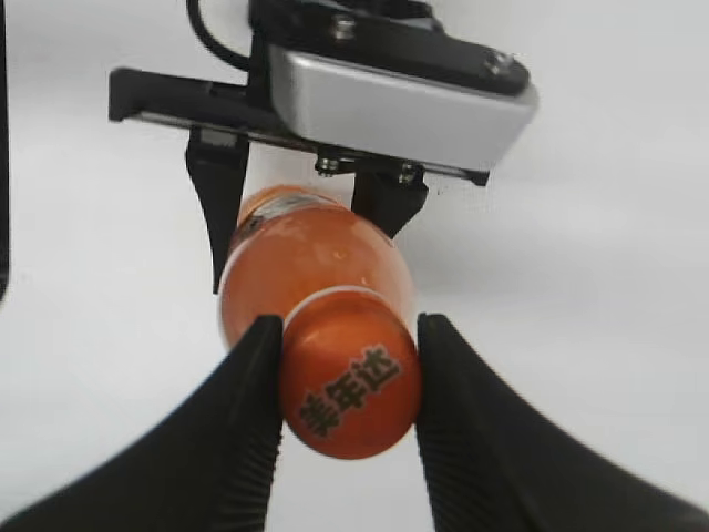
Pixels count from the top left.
The scene depth at the spot at pixel (380, 498) is thirty-eight centimetres.
The segment joining the spot at pixel (516, 279) and the spot at pixel (411, 40) has a length of twenty-six centimetres.
The estimated distance from the spot at pixel (380, 498) to the spot at pixel (653, 220) is twenty-seven centimetres.
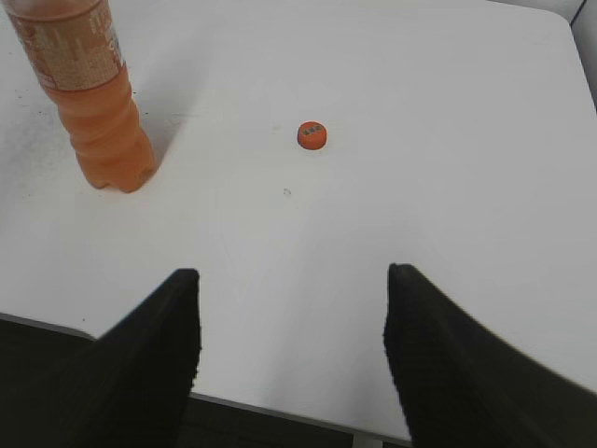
The scene depth at the spot at pixel (265, 371) is thirty-three centimetres.
The segment joining the spot at pixel (573, 202) and the spot at pixel (79, 280) has a length of forty-six centimetres.
The estimated distance from the spot at pixel (245, 348) to the spot at pixel (265, 371) is two centimetres.
